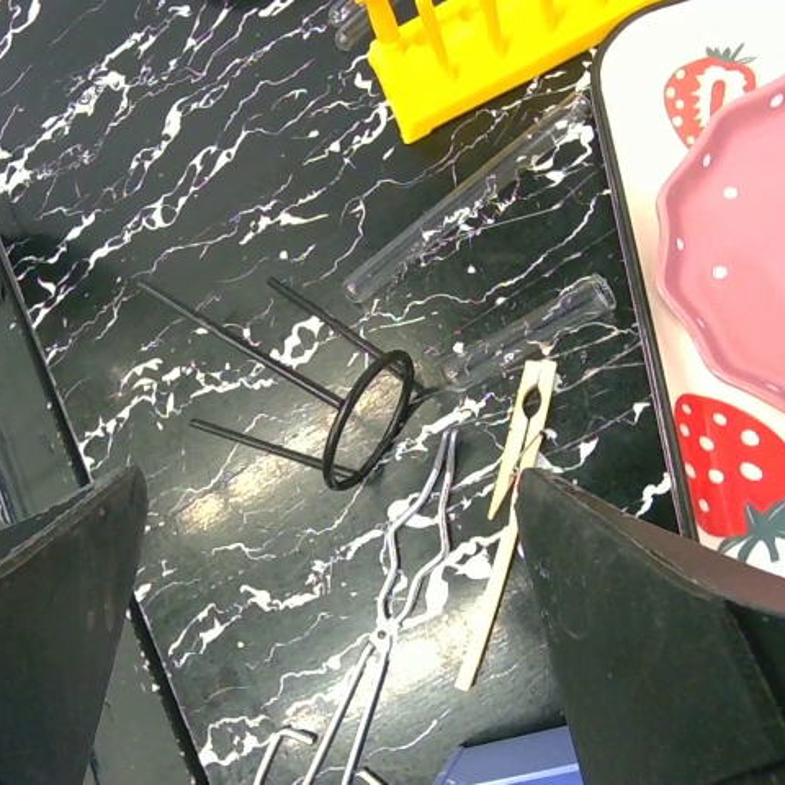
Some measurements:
my fingertips and the tray at (x=761, y=453), less than 40 cm apart? Write 1 for yes and 0 for no. 1
Determine if the plate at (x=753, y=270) is positioned left of the end effector. Write 1 for yes and 0 for no. 0
Along the gripper's forward direction, how far do the fingertips have left to the yellow holed rack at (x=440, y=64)? [centimetres] That'd be 33.5 cm.
Which side would I find the yellow holed rack on relative to my fingers, left or right? Easy: right.
Looking down the gripper's axis, how far ahead of the tips is the plate? [centimetres] Around 17.4 cm to go.
